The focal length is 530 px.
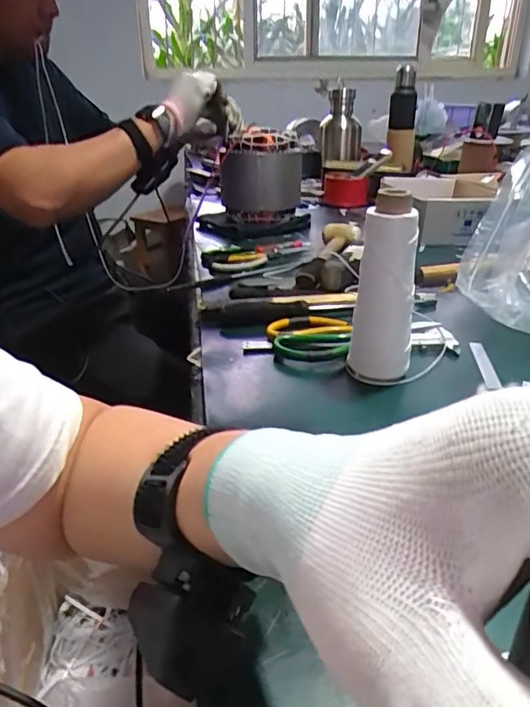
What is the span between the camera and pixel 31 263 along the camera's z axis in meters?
0.978

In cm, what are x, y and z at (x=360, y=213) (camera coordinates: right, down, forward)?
(19.8, -29.1, 110.9)

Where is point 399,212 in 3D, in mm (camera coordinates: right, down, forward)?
(113, -119, 449)

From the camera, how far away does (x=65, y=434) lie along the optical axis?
292 mm

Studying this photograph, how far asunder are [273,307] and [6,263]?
2.003 ft

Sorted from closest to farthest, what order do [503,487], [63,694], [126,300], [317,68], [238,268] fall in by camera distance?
[503,487]
[63,694]
[238,268]
[126,300]
[317,68]

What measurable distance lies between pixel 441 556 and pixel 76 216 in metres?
1.005

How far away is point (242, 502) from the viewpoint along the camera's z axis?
17.6 centimetres

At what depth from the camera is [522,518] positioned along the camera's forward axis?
0.099 m

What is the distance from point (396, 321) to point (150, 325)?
695mm

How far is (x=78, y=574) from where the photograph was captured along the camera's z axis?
2.602ft

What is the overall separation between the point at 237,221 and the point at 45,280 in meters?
0.375

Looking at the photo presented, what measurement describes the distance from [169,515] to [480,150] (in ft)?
4.267

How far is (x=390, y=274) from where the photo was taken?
0.462 m

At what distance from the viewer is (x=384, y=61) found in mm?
1785

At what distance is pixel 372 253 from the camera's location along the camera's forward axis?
0.459 meters

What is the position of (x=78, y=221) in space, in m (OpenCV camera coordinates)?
(-0.346, -0.245, 0.987)

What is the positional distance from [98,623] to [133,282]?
25.13 inches

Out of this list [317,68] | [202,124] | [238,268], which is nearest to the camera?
[238,268]

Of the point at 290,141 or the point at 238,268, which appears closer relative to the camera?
the point at 238,268

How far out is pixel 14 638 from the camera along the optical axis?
2.177 ft

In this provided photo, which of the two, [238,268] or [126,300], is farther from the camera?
[126,300]

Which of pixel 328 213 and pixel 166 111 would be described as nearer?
pixel 166 111
